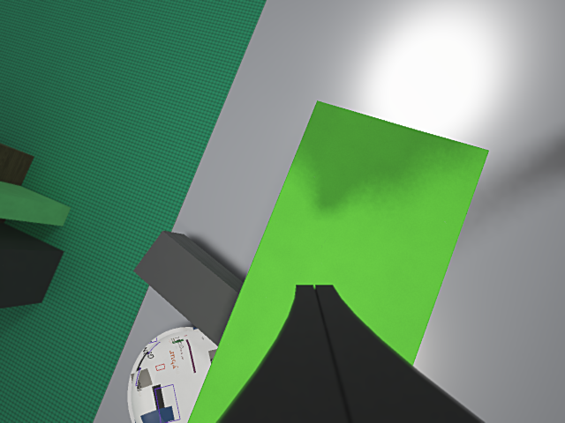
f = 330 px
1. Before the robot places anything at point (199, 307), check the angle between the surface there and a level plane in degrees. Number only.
0
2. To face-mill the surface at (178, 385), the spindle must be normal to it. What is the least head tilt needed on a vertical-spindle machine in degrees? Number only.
0
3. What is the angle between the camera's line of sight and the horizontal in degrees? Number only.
77
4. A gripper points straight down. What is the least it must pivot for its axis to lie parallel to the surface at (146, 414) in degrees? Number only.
60
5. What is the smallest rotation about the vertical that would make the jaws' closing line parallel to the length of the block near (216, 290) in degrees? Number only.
37
